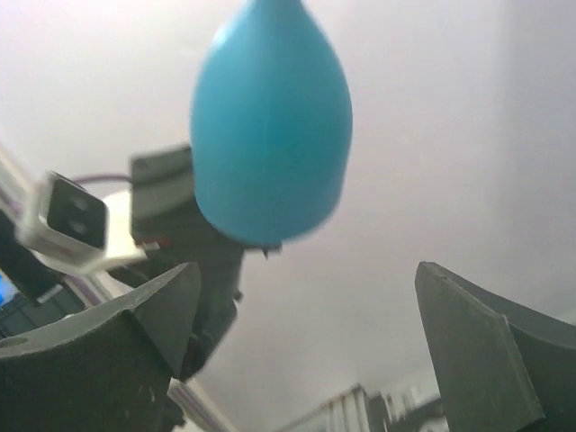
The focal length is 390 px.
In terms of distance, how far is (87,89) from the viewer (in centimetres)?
64.8

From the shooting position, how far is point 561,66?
1.969ft

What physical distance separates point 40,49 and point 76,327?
0.705 m

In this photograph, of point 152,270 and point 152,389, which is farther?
point 152,270

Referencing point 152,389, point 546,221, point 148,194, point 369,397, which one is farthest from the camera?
point 369,397

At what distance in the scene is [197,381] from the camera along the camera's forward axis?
2.652ft

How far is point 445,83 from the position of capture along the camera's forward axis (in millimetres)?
618

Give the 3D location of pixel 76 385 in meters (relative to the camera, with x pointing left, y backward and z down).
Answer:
(0.041, -0.078, 0.033)

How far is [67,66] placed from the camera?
0.640 metres

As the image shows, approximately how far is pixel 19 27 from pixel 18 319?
2.126 m

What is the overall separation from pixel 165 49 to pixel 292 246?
383mm

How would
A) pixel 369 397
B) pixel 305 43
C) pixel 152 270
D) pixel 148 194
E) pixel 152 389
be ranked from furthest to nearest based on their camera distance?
pixel 369 397
pixel 152 270
pixel 148 194
pixel 305 43
pixel 152 389

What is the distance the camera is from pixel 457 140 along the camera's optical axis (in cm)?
64.3

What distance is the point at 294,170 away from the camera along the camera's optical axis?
171 millimetres

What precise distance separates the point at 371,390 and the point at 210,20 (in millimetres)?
748

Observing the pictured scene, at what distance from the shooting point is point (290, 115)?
0.518 feet

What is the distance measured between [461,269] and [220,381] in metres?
0.530

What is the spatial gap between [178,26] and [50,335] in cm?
62.8

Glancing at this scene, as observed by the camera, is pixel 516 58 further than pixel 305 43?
Yes

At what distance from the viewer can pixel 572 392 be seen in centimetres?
5.8

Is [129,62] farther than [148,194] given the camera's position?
Yes

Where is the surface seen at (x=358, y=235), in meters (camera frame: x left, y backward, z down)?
(-0.128, -0.700, 0.035)

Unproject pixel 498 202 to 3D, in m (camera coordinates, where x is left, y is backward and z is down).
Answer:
(-0.374, -0.670, -0.023)
